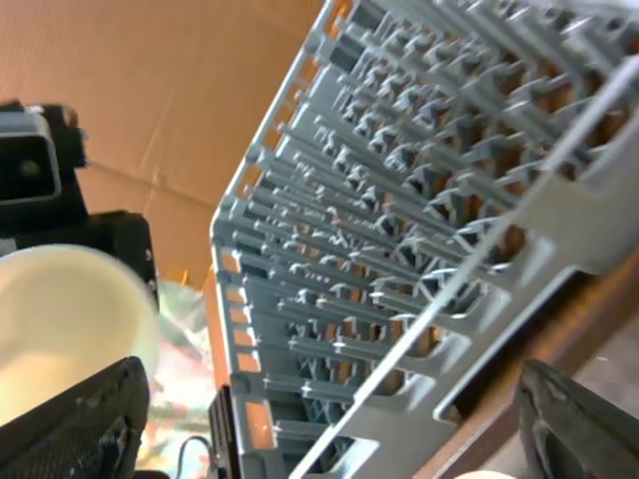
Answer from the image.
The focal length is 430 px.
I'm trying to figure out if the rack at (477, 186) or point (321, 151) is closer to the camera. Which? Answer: the rack at (477, 186)
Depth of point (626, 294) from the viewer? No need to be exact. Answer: 26 cm
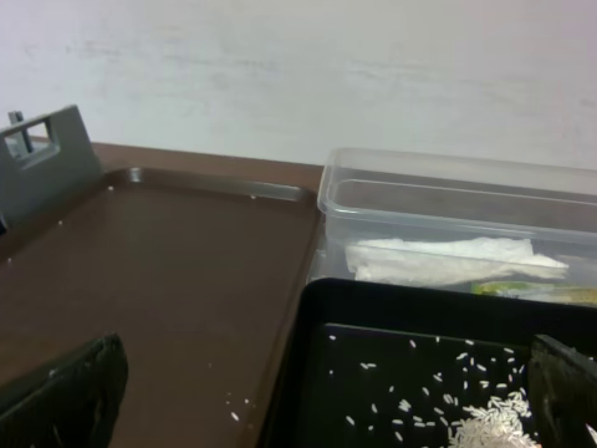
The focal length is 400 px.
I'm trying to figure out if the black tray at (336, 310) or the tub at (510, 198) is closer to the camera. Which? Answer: the black tray
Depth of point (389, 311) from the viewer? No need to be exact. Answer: 32 cm
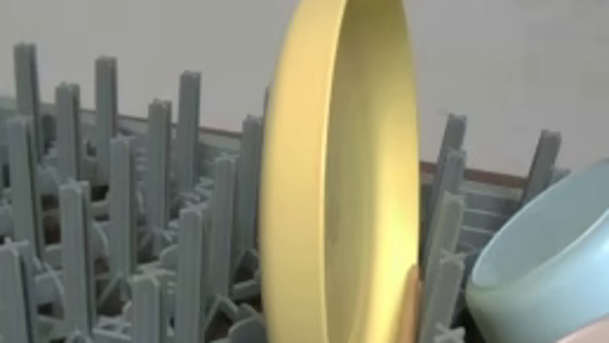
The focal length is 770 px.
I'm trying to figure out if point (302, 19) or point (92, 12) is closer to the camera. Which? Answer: point (302, 19)
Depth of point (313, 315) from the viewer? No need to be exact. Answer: 20 cm
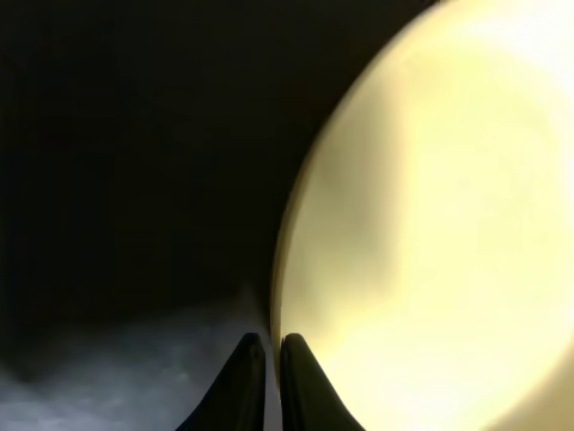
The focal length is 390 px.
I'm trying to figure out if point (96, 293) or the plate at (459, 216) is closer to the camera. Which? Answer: point (96, 293)
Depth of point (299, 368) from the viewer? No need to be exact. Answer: 7 cm
